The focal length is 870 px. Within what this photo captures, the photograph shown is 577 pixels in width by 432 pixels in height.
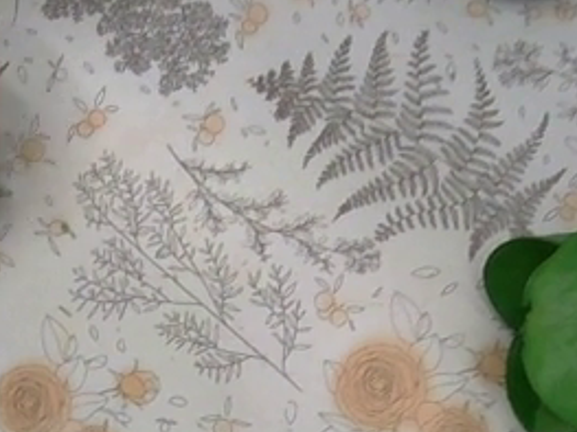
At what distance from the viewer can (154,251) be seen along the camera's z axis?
430 millimetres

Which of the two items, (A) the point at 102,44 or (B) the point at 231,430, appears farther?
(A) the point at 102,44

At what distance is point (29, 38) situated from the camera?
0.47 m

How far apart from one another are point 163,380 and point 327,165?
13.0 centimetres

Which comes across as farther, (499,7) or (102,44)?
(102,44)

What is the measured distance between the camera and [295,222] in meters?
0.42

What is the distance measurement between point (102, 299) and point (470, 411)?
18.6 cm

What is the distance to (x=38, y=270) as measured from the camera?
43.9cm

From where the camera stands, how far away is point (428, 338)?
15.52 inches

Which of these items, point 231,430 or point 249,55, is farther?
point 249,55

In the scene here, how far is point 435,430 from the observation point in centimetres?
38.3

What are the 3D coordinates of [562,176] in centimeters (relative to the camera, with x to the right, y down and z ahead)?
(12.8, -1.8, 40.2)

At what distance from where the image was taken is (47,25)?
1.548 feet

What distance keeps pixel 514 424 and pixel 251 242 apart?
151 millimetres

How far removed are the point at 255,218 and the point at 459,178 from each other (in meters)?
0.10

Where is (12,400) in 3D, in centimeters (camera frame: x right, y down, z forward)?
(-13.6, 9.1, 42.4)

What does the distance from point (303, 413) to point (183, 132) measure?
0.498 feet

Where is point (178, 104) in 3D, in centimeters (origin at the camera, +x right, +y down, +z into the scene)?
(-5.4, -5.4, 44.7)

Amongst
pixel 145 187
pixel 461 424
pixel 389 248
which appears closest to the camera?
pixel 461 424

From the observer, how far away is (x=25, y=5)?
47.7 centimetres

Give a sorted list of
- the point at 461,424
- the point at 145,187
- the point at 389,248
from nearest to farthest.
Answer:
the point at 461,424, the point at 389,248, the point at 145,187

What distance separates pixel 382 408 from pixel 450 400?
0.03m

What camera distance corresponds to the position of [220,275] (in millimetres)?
421
